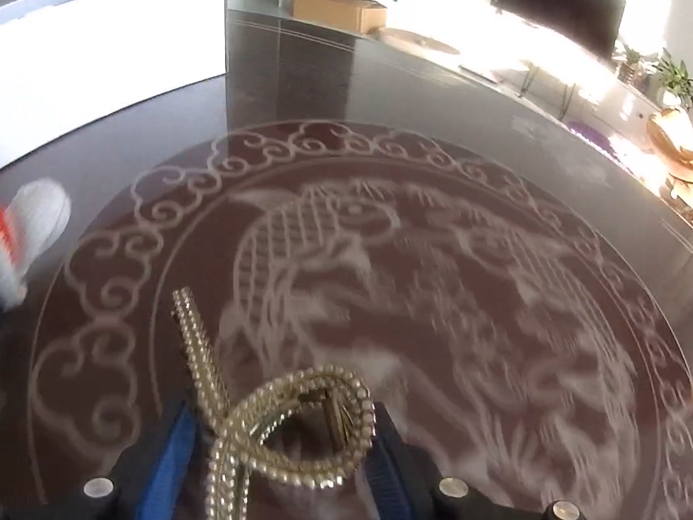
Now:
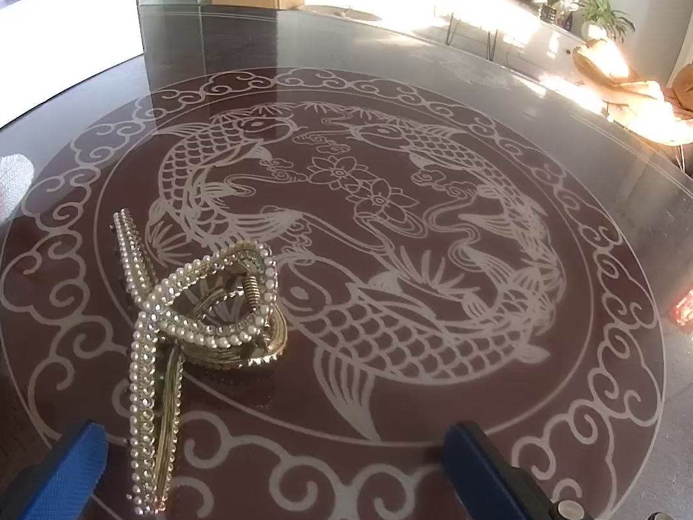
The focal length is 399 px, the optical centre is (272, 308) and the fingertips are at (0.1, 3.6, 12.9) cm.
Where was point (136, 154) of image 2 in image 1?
[208, 224]
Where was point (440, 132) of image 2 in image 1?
[547, 249]
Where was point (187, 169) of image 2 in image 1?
[269, 264]
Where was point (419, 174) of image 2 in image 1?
[525, 314]
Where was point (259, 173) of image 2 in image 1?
[355, 289]
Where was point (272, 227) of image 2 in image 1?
[364, 372]
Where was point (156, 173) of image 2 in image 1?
[232, 261]
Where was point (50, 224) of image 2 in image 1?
[98, 307]
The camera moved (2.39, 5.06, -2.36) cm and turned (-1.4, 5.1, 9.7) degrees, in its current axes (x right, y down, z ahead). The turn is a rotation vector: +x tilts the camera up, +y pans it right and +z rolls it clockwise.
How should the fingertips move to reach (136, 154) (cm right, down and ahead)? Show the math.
Match in image 1: (208, 224)
Lens distortion: too large to triangulate
Depth by eye ≈ 20.6 cm
Right of the camera ≈ -7.8 cm
Down from the camera ≈ -8.8 cm
Offset = (right, down, depth) - fingertips = (-7.8, -8.8, 20.6) - (0.1, 3.6, 12.9) = (-7.9, -12.4, 7.7) cm
Between the fingers? no
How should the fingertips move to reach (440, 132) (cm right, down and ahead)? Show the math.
Match in image 1: (547, 249)
Lens distortion: too large to triangulate
Depth by eye ≈ 22.4 cm
Right of the camera ≈ 10.9 cm
Down from the camera ≈ -11.4 cm
Offset = (right, down, depth) - fingertips = (10.9, -11.4, 22.4) - (0.1, 3.6, 12.9) = (10.8, -15.0, 9.5) cm
Between the fingers? no
